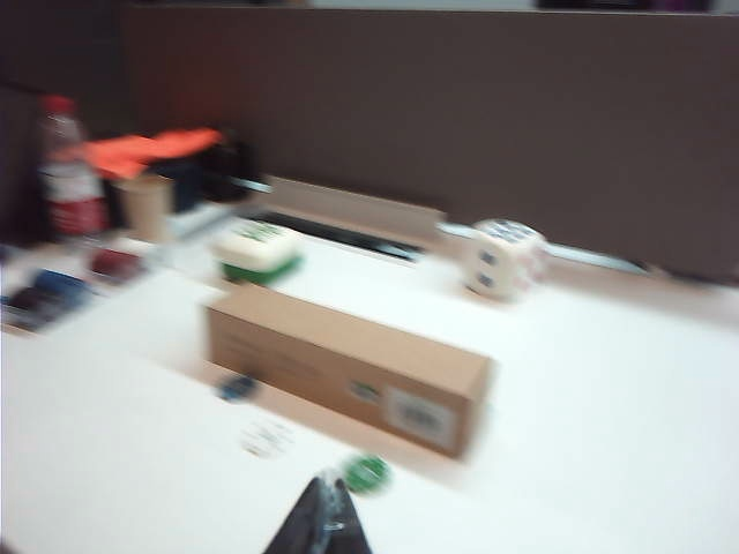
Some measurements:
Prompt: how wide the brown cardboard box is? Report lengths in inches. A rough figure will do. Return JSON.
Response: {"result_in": 3}

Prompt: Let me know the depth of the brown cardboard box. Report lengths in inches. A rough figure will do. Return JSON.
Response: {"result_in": 17}

